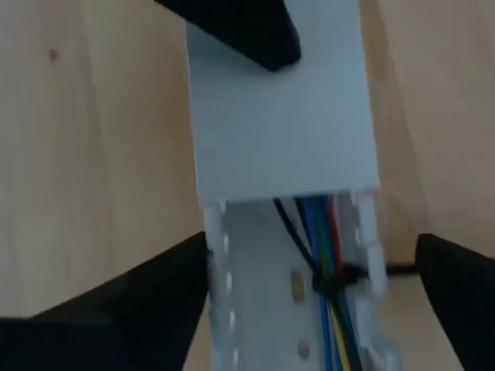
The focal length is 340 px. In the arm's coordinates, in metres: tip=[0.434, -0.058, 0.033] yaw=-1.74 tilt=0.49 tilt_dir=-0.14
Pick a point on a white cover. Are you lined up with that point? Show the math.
White cover: at (275, 124)
Spot straight below the gripper: (319, 247)
Gap right in the picture ≈ -0.013 m
Gap up in the picture ≈ 0.033 m
Picture right, in the arm's axes = (cos(yaw), sin(yaw)) = (cos(-1.74), sin(-1.74)) = (-0.168, -0.986)
Picture up, in the arm's axes = (-sin(yaw), cos(yaw)) = (0.986, -0.168)
Move = gap right * picture right + gap up * picture up = -0.013 * (-0.168, -0.986) + 0.033 * (0.986, -0.168) = (0.035, 0.007) m
New position = tip + move = (0.434, -0.058) + (0.035, 0.007) = (0.469, -0.051) m
Distance to move = sqrt(0.035^2 + 0.007^2) = 0.036 m
Lined up (within 0.02 m)? 0.036 >= 0.02, so no
